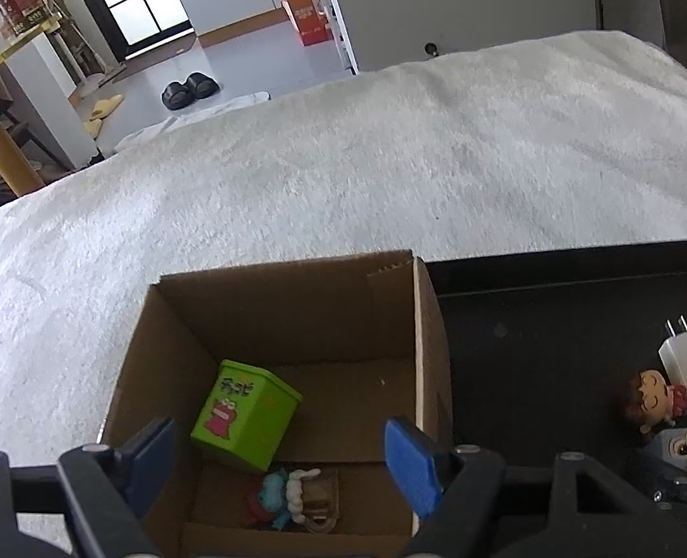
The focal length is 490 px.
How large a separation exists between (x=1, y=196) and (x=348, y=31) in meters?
1.214

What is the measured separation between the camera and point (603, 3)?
1306 mm

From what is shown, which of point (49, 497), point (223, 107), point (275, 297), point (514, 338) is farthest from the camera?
point (223, 107)

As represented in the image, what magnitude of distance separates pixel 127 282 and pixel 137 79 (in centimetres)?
251.7

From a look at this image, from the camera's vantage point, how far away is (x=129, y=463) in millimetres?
99

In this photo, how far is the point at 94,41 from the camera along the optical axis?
2.654 m

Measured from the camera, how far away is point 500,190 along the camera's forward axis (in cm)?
41.2

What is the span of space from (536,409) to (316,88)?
52.1 centimetres

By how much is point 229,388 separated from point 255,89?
5.906 feet

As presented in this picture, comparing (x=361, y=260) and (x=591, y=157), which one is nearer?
(x=361, y=260)

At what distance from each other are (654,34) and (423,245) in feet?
4.545

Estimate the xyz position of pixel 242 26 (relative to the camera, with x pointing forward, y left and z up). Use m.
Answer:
(2.431, 0.526, 1.437)

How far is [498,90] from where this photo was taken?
522mm

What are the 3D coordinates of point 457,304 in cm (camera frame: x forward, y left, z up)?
(32.6, -7.9, -1.7)

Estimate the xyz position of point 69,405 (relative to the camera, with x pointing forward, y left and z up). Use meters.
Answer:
(0.350, 0.230, -0.106)

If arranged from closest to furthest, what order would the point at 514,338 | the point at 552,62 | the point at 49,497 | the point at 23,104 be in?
the point at 49,497
the point at 514,338
the point at 552,62
the point at 23,104

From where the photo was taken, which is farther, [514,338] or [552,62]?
[552,62]

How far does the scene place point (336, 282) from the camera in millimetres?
253

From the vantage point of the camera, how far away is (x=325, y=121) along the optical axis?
57.1 centimetres

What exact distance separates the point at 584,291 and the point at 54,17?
3.432 ft

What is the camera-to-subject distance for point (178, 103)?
6.257ft

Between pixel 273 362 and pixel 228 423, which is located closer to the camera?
pixel 228 423

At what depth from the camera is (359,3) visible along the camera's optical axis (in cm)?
136.3
